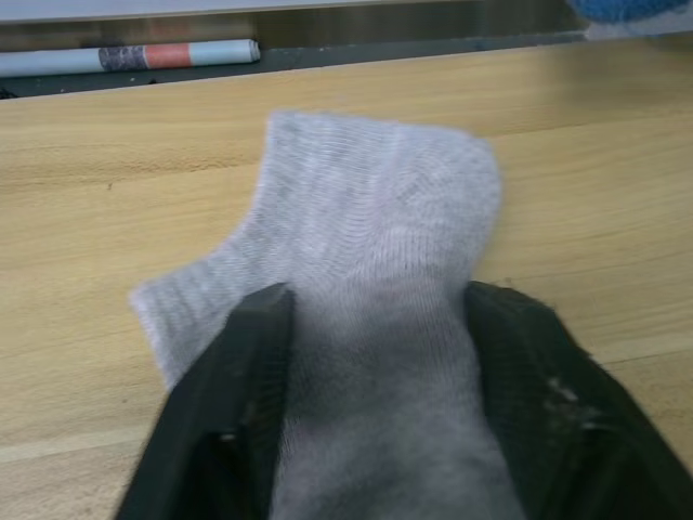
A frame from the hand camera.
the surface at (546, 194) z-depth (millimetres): 107
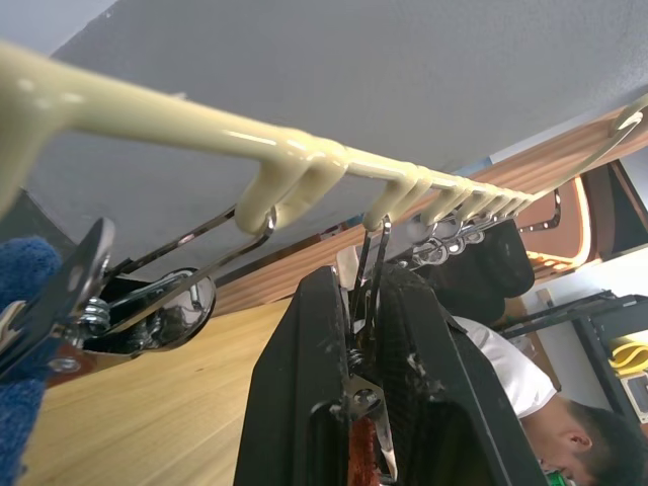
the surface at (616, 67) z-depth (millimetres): 616
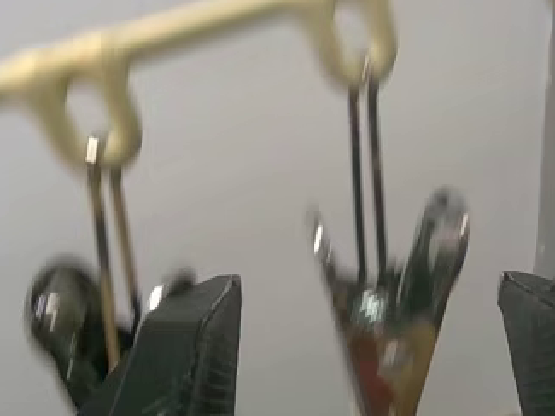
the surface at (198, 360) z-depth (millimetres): 74
